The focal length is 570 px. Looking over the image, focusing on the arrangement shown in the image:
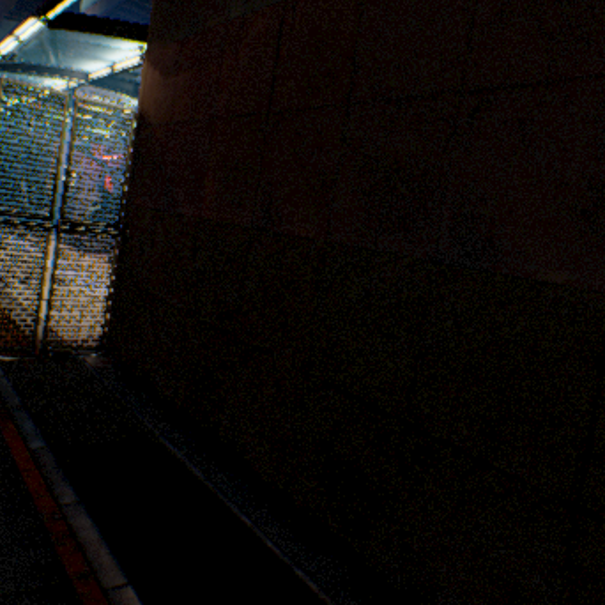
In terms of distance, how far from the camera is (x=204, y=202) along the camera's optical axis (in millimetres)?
8454

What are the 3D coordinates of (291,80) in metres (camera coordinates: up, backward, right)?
(2.82, -6.85, -0.15)

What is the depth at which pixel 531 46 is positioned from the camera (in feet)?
14.5

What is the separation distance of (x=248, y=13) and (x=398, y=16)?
307cm

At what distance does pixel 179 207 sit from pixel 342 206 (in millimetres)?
3927

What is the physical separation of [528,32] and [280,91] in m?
3.37

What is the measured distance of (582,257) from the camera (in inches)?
163

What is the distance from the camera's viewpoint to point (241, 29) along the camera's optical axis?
7799mm

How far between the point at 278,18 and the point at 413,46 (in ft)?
8.42

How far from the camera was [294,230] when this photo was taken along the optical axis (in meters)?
6.71

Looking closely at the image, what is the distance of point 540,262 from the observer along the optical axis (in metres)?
4.38

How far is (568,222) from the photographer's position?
13.8 feet

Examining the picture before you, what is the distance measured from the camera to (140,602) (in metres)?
4.77

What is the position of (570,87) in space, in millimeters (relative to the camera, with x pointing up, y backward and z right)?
(1628, -4189, 1989)

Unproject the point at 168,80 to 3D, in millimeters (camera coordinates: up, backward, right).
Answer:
(4025, -9642, -2407)

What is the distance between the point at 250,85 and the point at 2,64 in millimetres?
12935

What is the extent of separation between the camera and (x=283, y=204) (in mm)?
6892

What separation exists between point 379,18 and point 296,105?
1.48 m
